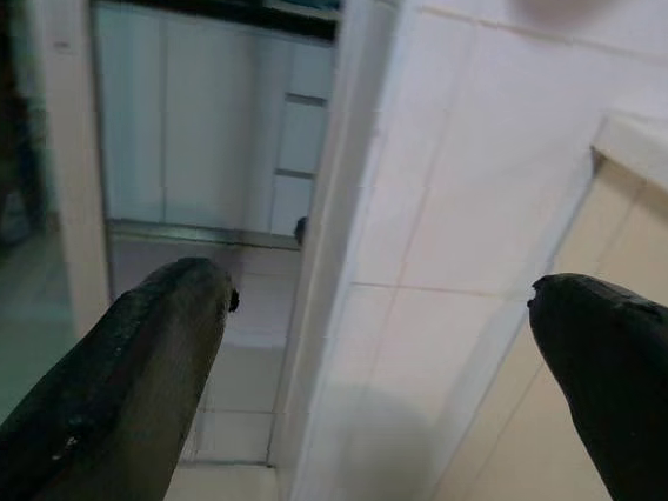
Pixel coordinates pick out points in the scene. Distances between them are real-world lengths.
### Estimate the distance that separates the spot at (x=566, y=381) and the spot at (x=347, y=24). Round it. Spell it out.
forty-five centimetres

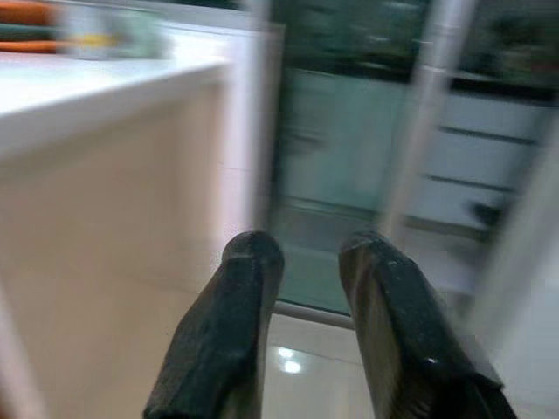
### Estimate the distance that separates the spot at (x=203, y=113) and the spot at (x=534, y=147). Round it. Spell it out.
ninety-one centimetres

